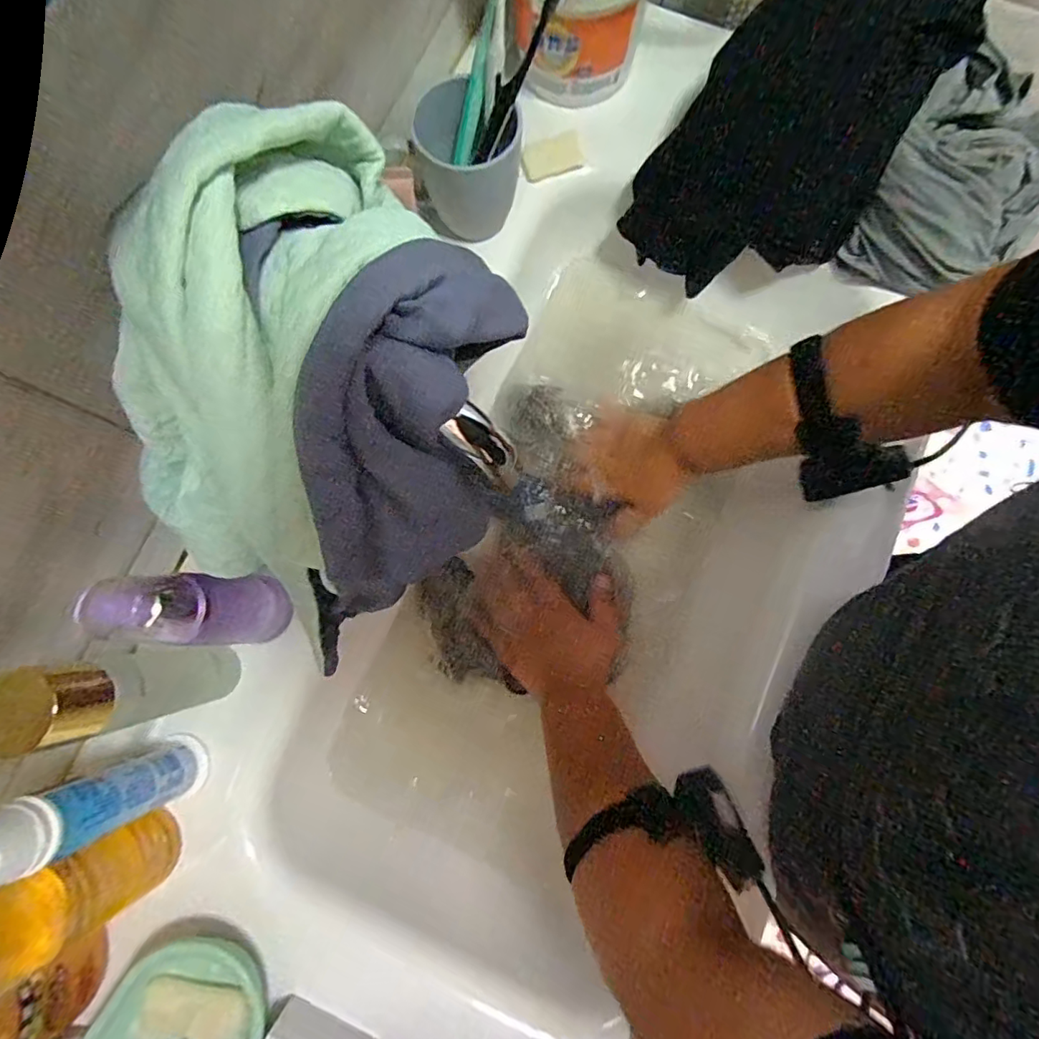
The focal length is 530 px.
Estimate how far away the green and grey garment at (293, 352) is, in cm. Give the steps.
Edges: (144, 181), (472, 549)
Physical size ≈ 20.0 cm
Size in the image = √((472 - 144)² + (549 - 181)²) = 493 px
Distance from the camera = focal length × physical size / size in the image = 530 × 20.0 / 493 = 21.5 cm
